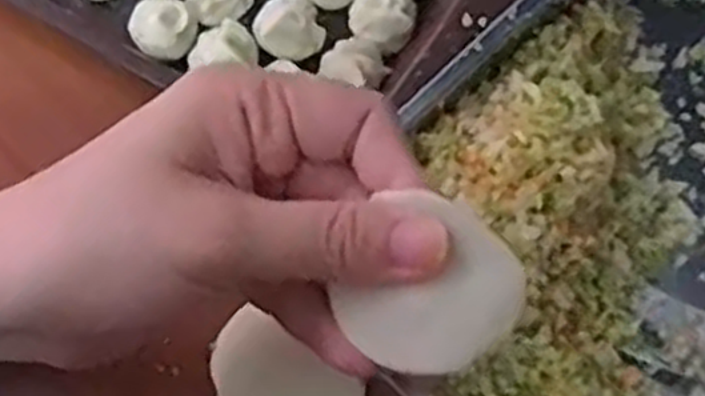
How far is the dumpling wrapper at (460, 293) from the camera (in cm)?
25.0
